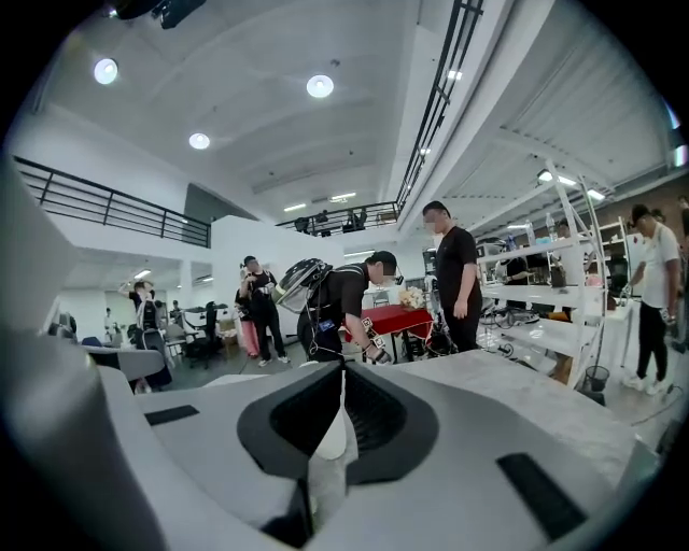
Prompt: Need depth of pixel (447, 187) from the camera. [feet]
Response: 7.1

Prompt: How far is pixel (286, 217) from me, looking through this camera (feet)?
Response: 29.1

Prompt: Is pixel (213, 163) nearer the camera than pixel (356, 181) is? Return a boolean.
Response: True

